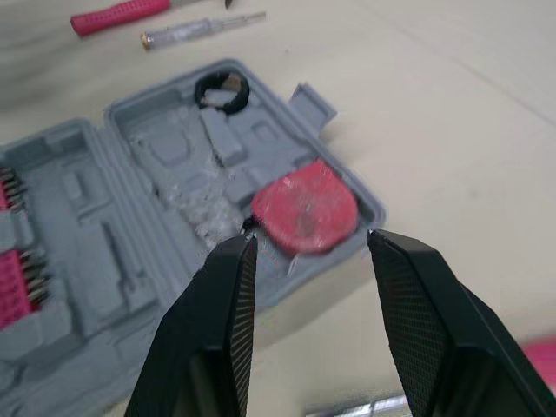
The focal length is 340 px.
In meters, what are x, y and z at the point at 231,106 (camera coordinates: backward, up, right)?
(-0.280, 0.085, -0.040)

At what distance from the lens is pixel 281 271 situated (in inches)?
8.10

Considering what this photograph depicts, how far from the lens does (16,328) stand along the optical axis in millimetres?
177

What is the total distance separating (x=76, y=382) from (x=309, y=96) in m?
0.245

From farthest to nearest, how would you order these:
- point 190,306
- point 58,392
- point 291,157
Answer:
point 291,157 > point 58,392 > point 190,306

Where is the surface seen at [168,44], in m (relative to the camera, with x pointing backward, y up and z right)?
(-0.368, 0.180, -0.122)

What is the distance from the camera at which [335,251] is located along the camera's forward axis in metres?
0.211

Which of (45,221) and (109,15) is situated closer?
(45,221)

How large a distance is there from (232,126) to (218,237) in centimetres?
10.4

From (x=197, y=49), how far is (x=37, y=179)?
20.9 cm

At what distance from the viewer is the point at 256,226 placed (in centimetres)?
22.0

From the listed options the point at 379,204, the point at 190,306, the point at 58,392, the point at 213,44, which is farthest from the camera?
the point at 213,44

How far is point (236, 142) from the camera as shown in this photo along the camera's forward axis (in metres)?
0.258

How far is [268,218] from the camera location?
0.215m

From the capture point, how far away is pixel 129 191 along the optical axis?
0.236m

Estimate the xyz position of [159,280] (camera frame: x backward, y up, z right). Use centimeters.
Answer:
(-20.0, -4.2, -7.1)

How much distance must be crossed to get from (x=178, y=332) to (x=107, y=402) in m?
0.145

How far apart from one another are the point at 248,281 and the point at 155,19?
41.6cm

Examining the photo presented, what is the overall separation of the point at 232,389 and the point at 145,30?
0.426 metres

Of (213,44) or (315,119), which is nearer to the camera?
(315,119)

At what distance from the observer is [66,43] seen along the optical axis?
376 mm

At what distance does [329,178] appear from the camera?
9.21 inches
